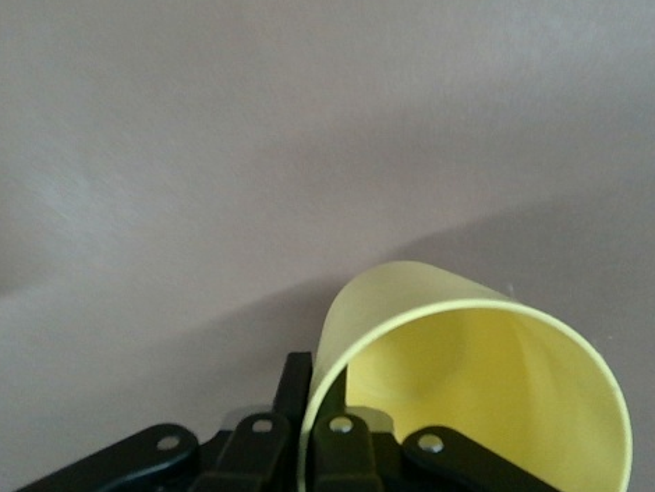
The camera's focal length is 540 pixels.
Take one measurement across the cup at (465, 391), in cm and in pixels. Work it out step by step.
Physical size ≈ 7.5 cm
Endpoints: (310, 397), (619, 387)
Apparent size = √((619 − 310)² + (397 − 387)²) = 309 px
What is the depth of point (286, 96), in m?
0.224
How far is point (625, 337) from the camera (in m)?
0.246
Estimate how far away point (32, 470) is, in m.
0.220
